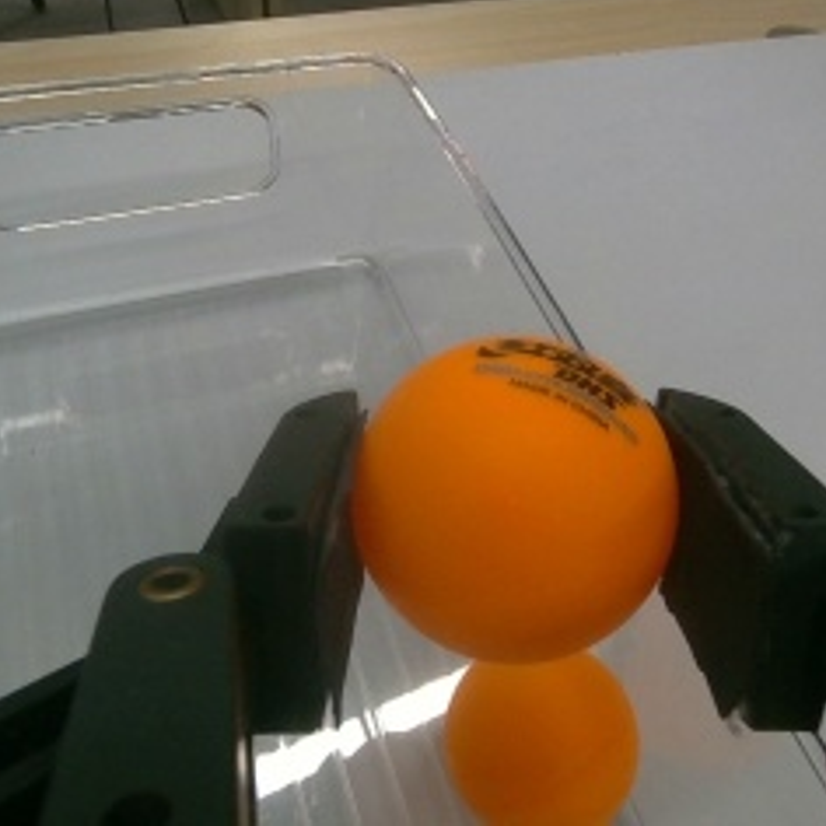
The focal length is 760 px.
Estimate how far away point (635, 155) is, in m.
0.332
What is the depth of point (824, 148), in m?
0.352
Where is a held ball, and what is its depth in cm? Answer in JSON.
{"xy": [544, 736], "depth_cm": 15.1}
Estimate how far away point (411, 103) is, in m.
0.208
